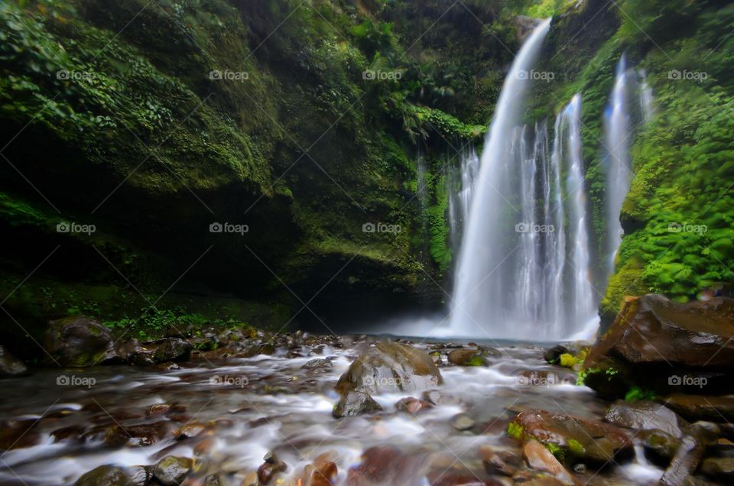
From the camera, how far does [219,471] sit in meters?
2.44

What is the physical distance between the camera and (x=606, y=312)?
6355 millimetres

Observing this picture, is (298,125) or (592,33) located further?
(592,33)

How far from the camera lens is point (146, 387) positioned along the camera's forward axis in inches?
178

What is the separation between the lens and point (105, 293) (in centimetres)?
687

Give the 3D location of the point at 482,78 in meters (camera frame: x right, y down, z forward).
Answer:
(6.14, -8.73, 17.77)

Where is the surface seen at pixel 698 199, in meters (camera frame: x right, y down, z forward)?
(6.08, -0.81, 6.15)

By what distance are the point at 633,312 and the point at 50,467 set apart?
18.7 feet

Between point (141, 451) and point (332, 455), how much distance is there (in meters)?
1.56

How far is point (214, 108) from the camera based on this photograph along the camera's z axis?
805 cm

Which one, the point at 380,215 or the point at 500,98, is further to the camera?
the point at 500,98

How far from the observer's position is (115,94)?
6.39m

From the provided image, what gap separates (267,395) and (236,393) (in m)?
0.42

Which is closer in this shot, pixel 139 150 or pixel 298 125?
pixel 139 150

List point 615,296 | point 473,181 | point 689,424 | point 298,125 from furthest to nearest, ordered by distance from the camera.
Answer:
1. point 473,181
2. point 298,125
3. point 615,296
4. point 689,424

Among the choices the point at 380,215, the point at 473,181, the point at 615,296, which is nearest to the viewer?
the point at 615,296

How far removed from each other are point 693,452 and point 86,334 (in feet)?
26.0

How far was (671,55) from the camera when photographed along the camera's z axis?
930 cm

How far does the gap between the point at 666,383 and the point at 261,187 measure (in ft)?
28.1

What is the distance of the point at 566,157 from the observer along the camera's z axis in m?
12.3

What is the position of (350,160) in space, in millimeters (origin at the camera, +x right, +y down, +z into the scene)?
(-564, -2821, 11508)

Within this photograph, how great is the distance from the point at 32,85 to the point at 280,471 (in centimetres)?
694

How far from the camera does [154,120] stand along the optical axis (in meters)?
6.89
